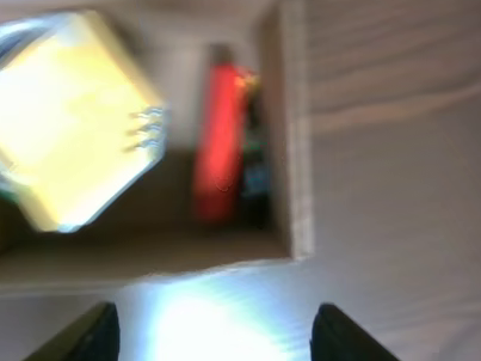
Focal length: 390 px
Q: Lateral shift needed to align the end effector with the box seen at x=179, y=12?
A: 1.8 centimetres to the left
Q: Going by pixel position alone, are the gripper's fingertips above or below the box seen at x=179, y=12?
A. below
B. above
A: A. below
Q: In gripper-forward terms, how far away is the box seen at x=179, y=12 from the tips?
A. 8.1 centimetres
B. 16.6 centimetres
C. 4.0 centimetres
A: B. 16.6 centimetres
